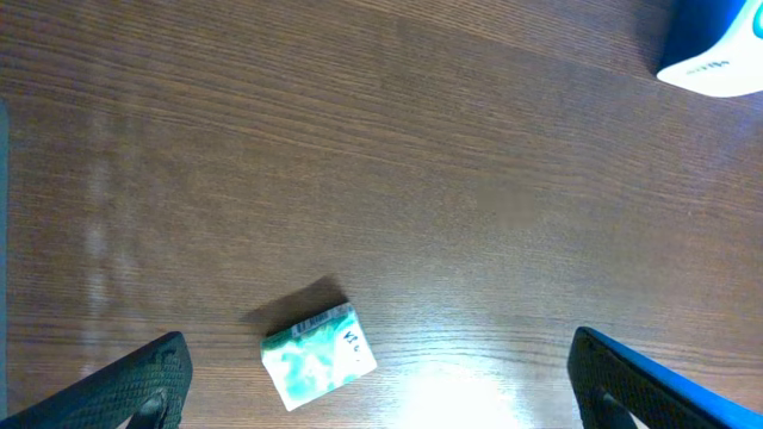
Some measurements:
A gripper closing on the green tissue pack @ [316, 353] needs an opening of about 0.072 meters.
